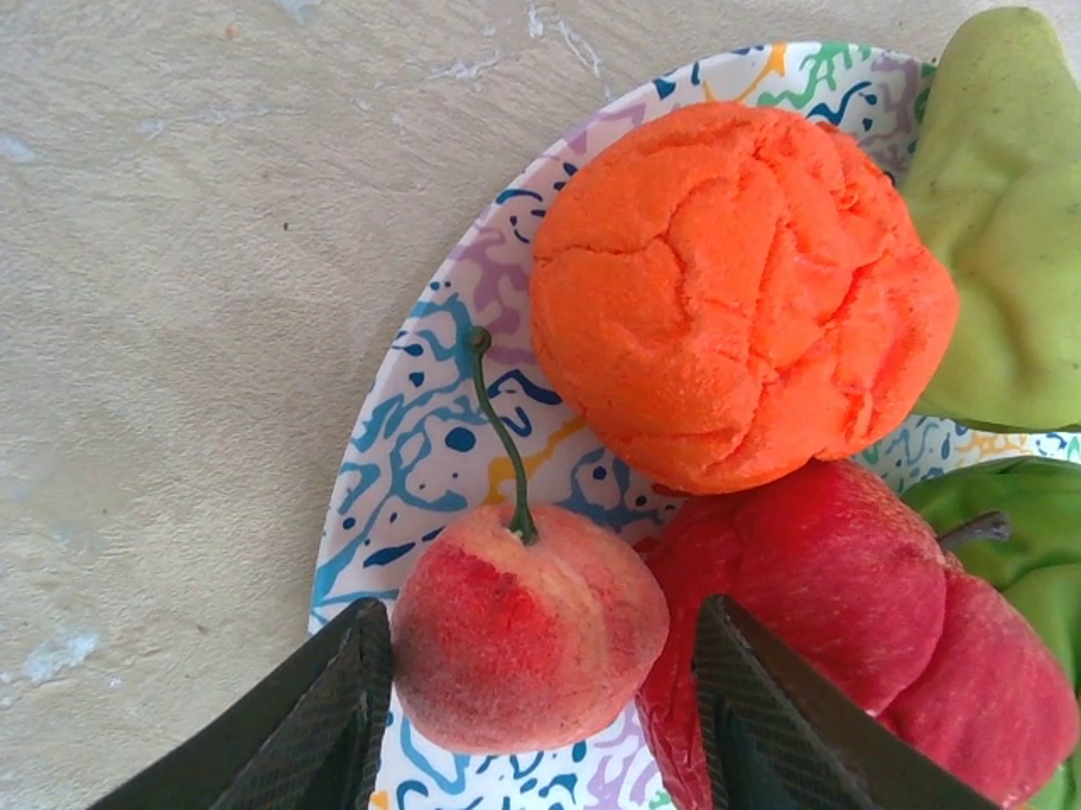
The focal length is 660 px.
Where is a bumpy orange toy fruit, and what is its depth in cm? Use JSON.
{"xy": [745, 311], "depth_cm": 8.3}
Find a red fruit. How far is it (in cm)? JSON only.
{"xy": [816, 549], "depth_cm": 9.4}
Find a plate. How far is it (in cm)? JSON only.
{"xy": [423, 463], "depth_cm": 11.8}
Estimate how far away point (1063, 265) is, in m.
0.102
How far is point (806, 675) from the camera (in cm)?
7.0
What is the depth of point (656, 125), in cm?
9.2
